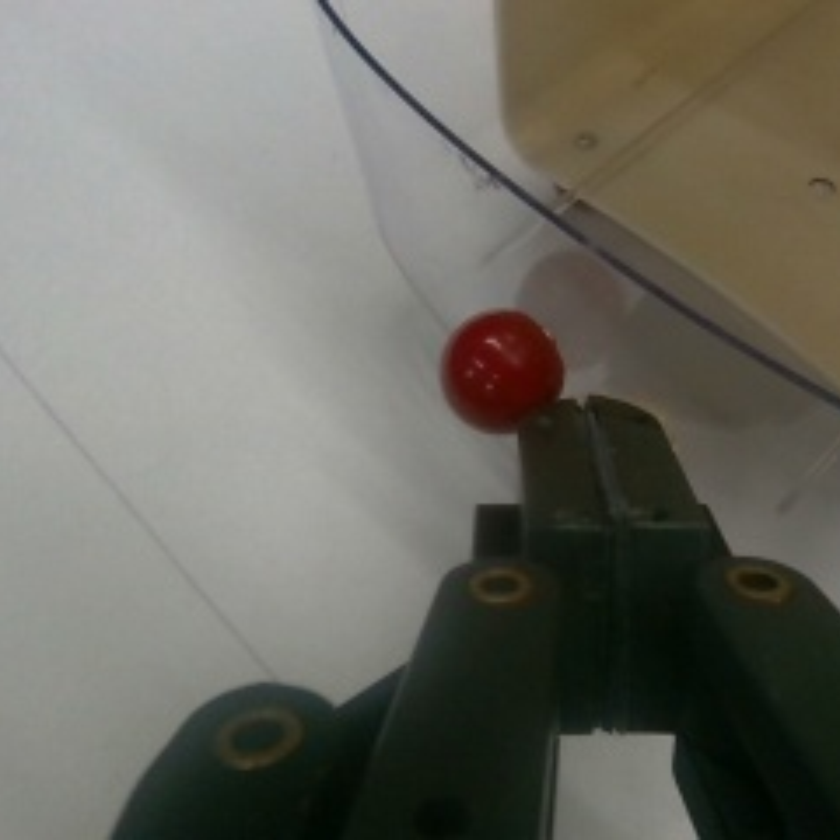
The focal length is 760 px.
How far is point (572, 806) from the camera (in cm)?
13.0
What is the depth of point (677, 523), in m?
0.079
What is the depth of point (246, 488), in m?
0.159
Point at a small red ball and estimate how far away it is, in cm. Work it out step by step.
Position in the image: (502, 358)
Endpoints: (458, 412), (540, 331)
Apparent size = sqrt((540 - 458)^2 + (412 - 331)^2) = 115 px
Actual size: about 1.8 cm
Depth = focal length * actual size / apparent size = 760 * 1.8 / 115 = 11.9 cm
